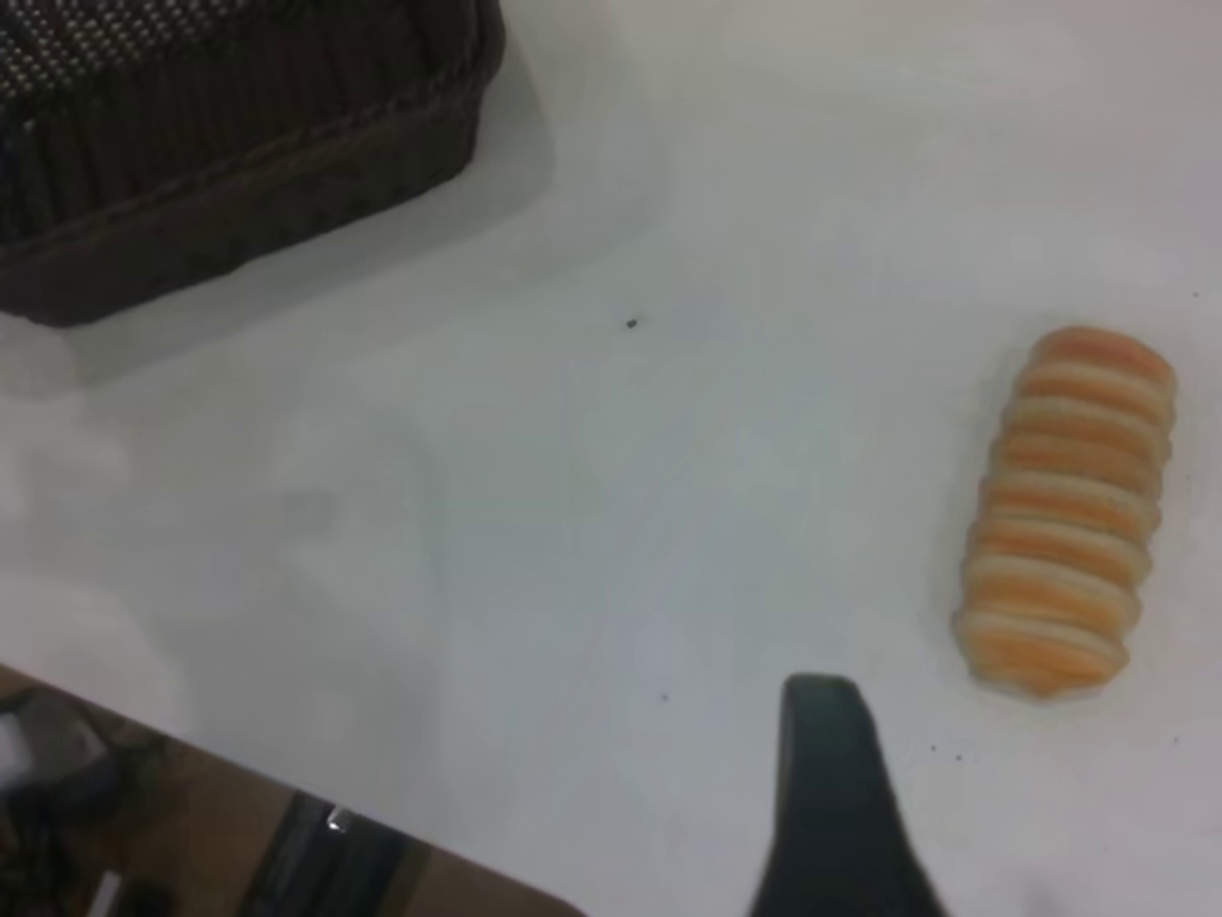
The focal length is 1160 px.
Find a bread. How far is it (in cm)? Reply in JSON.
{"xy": [1064, 509], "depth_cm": 43.5}
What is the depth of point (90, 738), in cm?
162.0
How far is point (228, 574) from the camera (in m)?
0.536
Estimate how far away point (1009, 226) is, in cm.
52.6
